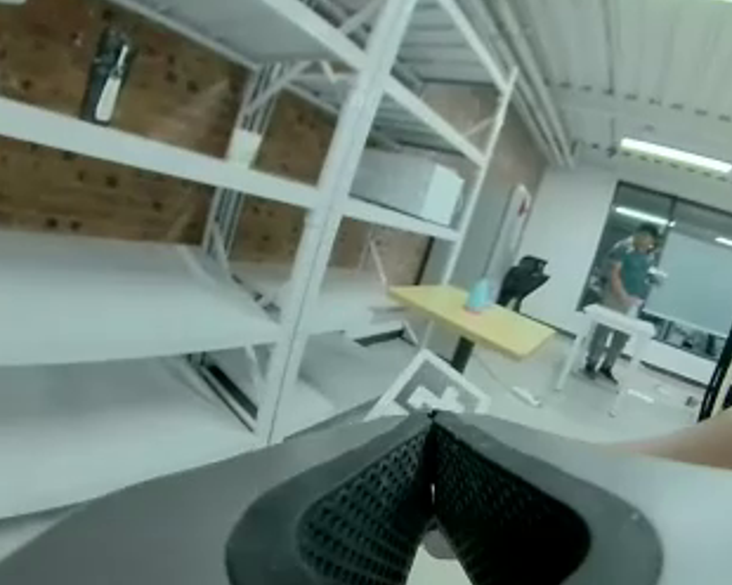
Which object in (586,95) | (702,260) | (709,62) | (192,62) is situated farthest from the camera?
(702,260)

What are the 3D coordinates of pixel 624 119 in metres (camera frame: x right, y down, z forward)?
(2.906, -1.920, 3.081)

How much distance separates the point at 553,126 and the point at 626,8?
73.54 inches

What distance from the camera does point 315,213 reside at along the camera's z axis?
1053 millimetres

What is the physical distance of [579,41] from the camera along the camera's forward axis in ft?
7.302

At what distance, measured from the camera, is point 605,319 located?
2678mm

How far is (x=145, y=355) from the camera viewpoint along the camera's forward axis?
2.700 feet

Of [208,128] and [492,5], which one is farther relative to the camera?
[492,5]

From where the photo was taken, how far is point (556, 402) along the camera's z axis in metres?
2.634

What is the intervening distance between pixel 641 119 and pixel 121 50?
4173 mm

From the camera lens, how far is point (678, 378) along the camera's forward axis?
13.378 ft

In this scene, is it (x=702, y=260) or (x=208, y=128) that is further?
(x=702, y=260)

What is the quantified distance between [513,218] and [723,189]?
412.3 cm

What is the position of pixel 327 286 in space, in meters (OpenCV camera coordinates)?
(-0.188, -0.026, 1.727)

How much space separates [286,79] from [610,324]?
3.009 meters

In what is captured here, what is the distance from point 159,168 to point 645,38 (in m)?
3.249

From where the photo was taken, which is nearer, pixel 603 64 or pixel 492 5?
pixel 492 5

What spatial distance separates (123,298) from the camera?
0.916 metres

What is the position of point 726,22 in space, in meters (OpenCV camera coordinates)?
(2.305, -1.703, 1.184)

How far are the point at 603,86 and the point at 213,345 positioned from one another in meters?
3.995

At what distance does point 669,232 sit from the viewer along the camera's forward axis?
415.5 cm

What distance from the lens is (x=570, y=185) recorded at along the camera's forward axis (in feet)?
16.026

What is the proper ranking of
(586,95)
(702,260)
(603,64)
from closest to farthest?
(603,64)
(586,95)
(702,260)
